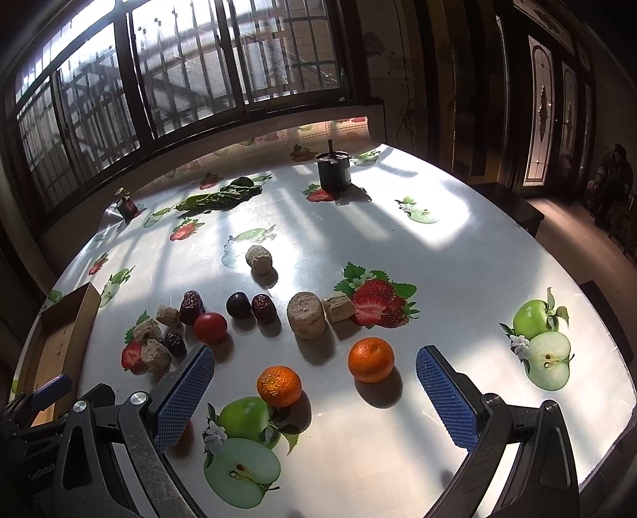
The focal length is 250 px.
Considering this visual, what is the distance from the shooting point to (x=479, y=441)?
4.4 centimetres

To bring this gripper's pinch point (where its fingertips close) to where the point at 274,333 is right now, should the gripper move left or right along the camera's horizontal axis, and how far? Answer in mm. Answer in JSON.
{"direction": "left", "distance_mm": 38}

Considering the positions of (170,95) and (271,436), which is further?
(170,95)

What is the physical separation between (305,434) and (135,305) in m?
0.280

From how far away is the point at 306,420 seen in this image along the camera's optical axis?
0.501ft

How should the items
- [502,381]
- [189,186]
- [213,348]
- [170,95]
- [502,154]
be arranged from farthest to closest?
[502,154], [170,95], [189,186], [213,348], [502,381]

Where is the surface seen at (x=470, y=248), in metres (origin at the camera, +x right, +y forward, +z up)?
(0.181, 0.241, 0.031)

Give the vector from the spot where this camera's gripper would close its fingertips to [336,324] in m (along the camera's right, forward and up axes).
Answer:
(0.018, 0.081, -0.006)

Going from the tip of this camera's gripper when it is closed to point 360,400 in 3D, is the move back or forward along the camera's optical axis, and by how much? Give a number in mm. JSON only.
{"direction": "forward", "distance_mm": 29}

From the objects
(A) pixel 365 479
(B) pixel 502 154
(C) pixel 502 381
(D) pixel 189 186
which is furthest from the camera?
(B) pixel 502 154

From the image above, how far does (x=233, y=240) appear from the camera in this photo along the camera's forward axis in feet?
1.119

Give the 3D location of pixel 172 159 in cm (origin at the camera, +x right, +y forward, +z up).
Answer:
(-76.9, 105.8, 62.6)

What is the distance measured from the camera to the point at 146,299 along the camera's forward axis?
0.904 feet

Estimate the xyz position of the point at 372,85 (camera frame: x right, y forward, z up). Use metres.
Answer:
(0.315, 1.010, 1.038)

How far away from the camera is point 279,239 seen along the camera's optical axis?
325 millimetres

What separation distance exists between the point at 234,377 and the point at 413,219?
290mm

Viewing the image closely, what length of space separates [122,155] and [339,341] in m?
1.715

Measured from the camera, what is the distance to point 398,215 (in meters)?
0.326

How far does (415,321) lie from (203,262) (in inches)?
10.77

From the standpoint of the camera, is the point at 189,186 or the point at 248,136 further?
the point at 248,136

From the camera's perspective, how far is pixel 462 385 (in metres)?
0.070

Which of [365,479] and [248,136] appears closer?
[365,479]

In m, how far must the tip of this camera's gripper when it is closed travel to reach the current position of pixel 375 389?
0.072

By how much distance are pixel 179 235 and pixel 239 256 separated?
0.176 metres

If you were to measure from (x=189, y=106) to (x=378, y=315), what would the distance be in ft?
4.921

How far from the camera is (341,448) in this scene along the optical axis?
133 mm

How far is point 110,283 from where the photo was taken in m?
0.328
